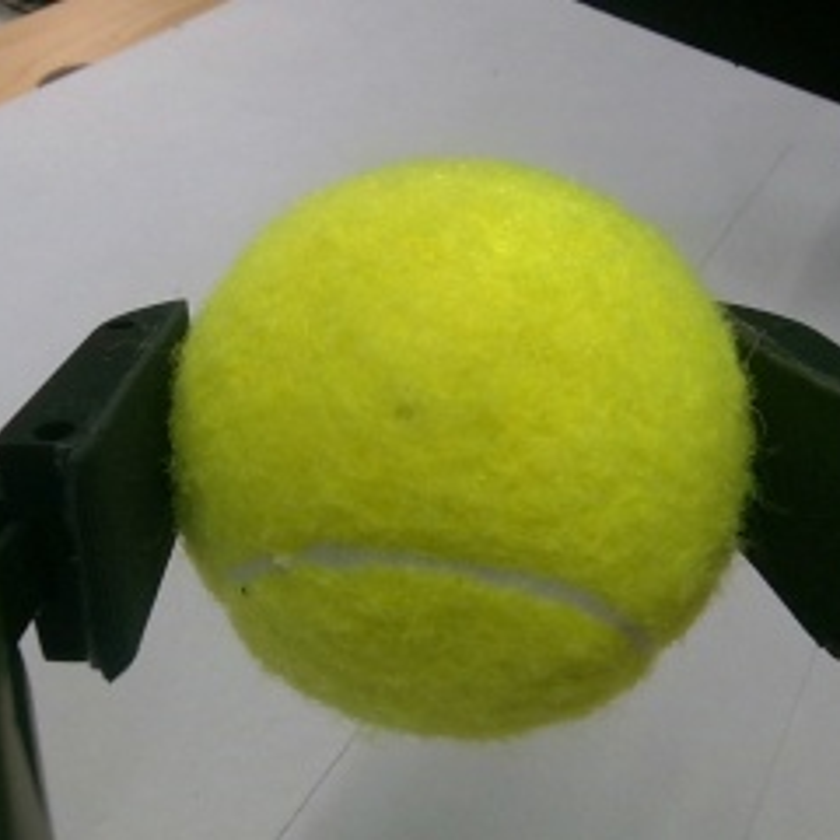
Set the gripper width for the tennis ball near (460, 428): how wide is it? Use centimetres. No need to be exact. Spell it out. five centimetres
